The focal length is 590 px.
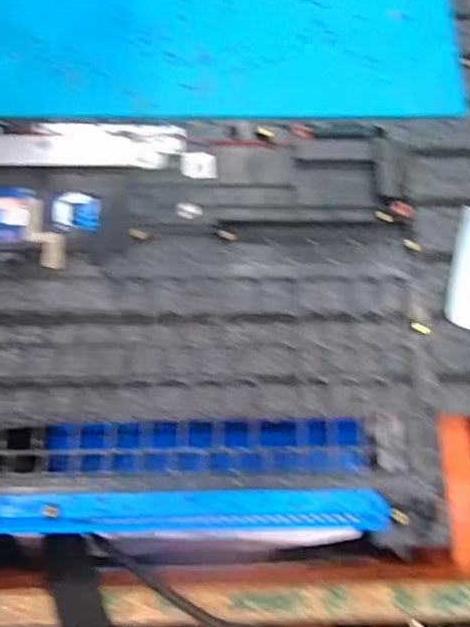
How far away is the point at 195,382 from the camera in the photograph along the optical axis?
1.056 ft

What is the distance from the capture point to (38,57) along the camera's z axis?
372 millimetres

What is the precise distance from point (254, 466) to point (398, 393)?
0.088 m

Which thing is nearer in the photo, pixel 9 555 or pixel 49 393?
pixel 49 393

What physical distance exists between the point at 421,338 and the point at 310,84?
0.581 feet

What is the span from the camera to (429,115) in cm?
37.0

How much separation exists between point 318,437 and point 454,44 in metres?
0.271

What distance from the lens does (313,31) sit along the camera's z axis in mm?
387

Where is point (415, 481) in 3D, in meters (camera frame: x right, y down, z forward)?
(0.095, 0.087, 0.311)

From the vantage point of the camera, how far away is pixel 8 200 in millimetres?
345

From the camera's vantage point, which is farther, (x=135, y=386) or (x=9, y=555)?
(x=9, y=555)

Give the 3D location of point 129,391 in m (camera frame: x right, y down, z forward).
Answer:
(-0.057, 0.042, 0.320)

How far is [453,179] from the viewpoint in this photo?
36.0cm

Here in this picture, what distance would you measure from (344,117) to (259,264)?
0.371ft

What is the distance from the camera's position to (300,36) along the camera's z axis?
38.7 cm

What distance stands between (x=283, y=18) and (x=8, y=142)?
0.648 ft

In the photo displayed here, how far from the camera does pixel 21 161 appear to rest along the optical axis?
352 millimetres

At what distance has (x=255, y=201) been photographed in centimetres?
34.8

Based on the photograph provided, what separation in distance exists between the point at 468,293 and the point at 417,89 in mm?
137

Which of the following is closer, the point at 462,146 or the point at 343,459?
the point at 343,459

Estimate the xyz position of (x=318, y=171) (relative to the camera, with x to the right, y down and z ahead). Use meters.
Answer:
(0.050, -0.086, 0.352)
